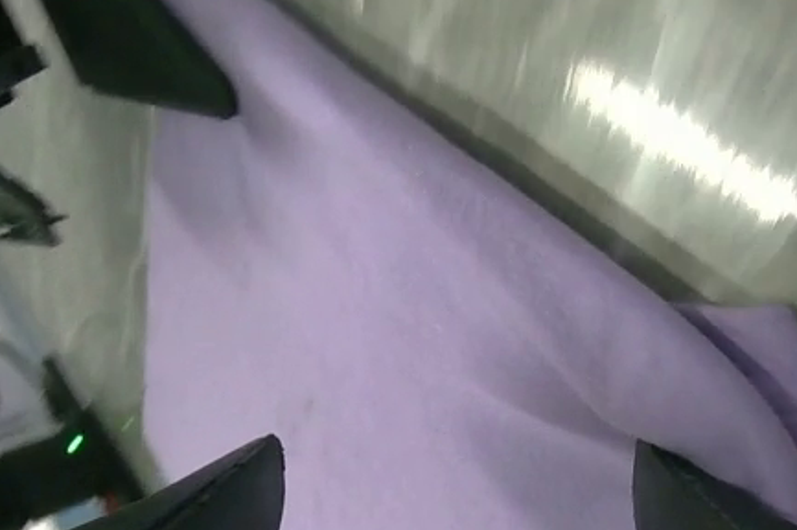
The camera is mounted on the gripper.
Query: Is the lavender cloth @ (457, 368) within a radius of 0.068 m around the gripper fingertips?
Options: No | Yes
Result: Yes
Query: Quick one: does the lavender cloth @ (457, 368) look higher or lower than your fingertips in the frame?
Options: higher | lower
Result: higher
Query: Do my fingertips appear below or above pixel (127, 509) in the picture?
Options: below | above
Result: above
